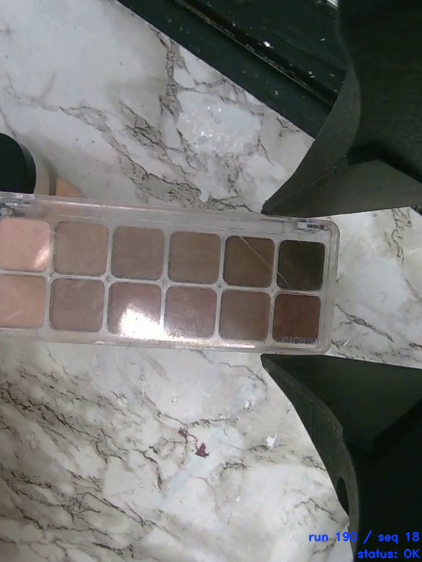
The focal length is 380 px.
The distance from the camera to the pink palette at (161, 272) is 0.14 m.
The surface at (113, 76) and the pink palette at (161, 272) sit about 0.18 m from each other.
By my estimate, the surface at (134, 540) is 0.26 m from the camera.
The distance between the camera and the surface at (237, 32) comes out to 0.25 m.
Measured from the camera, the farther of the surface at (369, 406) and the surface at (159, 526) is the surface at (159, 526).
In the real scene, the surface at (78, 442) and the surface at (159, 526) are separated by 0.08 m, point to point.
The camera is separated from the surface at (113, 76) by 0.25 m.
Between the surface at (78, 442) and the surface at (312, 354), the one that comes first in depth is the surface at (312, 354).
